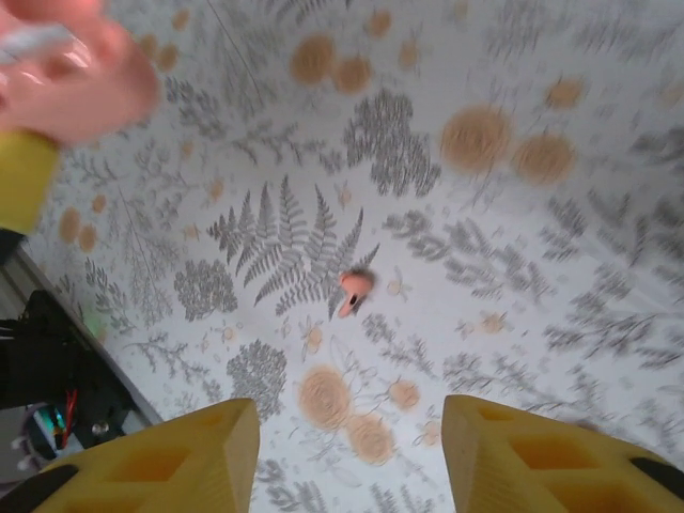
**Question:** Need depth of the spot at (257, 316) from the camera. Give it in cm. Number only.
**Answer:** 31.9

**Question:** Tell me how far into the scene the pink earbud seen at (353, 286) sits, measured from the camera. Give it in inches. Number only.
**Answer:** 10.6

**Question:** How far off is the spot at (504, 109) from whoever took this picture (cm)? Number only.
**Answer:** 24.9

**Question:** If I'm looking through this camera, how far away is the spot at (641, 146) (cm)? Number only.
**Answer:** 21.4

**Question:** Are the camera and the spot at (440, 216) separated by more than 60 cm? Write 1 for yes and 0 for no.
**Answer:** 0

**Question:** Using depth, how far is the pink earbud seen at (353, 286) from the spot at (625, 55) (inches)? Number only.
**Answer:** 7.9

